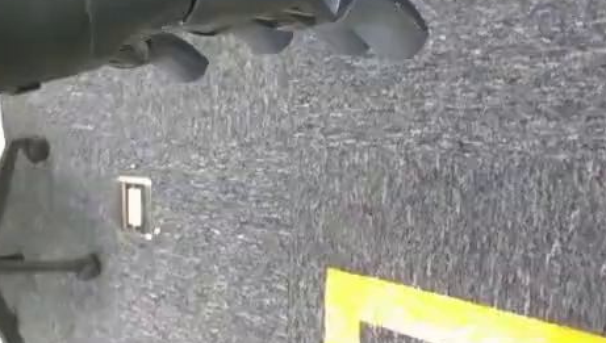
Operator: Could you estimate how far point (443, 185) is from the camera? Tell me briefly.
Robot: In camera coordinates, point (443, 185) has a depth of 48.1 cm.
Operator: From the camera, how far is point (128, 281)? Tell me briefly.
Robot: The camera sees point (128, 281) at a depth of 70.8 cm.
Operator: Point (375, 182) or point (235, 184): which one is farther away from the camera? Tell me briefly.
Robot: Depth comparison of point (375, 182) and point (235, 184): the farther is point (235, 184).
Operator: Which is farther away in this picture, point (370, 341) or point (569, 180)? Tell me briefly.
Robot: Of point (370, 341) and point (569, 180), the one with the larger depth is point (370, 341).
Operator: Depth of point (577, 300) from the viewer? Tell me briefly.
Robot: From the lens, point (577, 300) is about 42.3 cm away.
